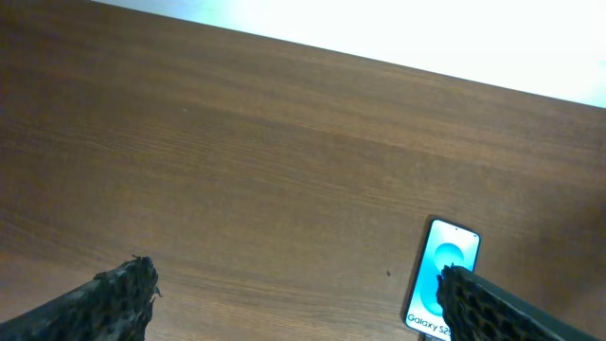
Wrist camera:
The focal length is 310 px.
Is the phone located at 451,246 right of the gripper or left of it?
right
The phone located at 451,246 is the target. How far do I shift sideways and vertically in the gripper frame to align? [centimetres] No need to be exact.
right 22 and down 23
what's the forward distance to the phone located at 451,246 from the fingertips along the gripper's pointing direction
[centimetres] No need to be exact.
29
